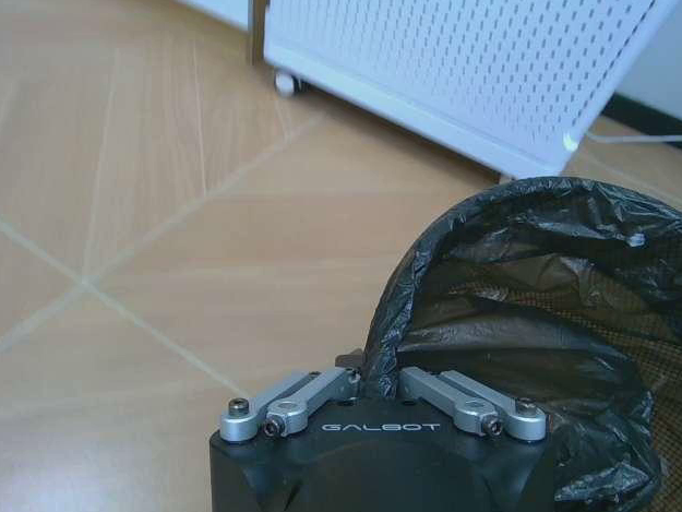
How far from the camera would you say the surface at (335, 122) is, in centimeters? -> about 82.4 cm
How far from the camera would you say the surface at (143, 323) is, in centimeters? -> about 49.4 cm
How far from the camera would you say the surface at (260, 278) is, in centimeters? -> about 56.2 cm
